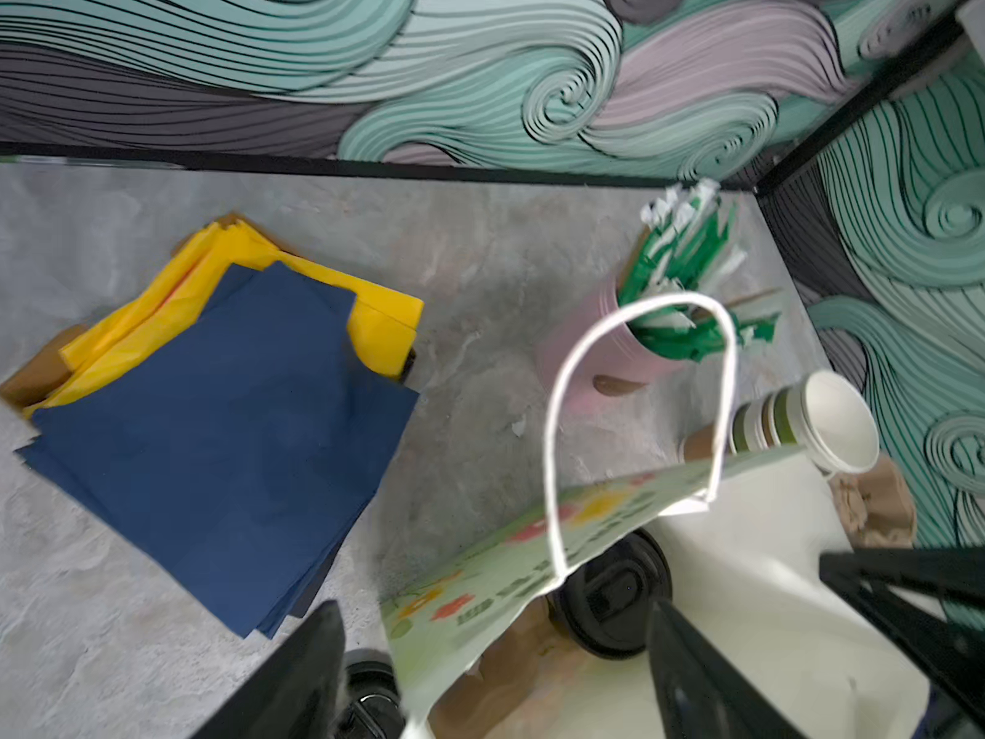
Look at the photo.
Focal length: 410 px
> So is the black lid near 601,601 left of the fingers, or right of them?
right
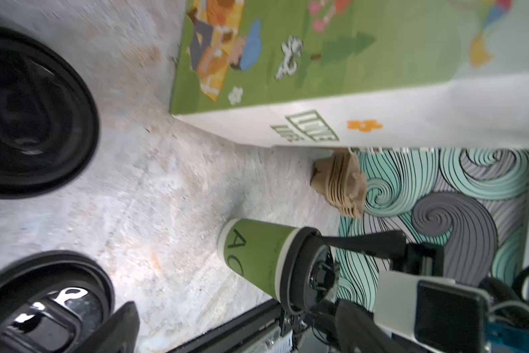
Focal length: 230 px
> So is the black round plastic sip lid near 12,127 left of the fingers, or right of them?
left
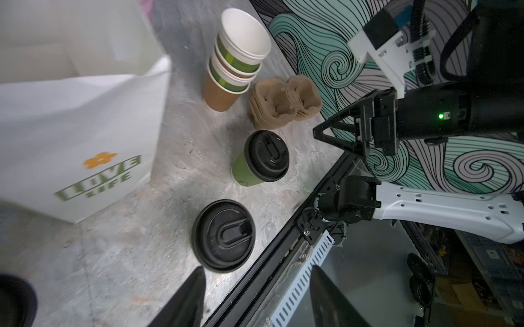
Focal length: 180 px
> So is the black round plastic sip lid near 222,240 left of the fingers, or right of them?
left
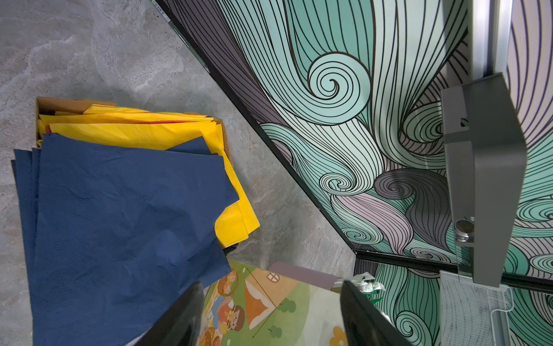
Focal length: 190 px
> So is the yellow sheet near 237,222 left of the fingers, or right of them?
left
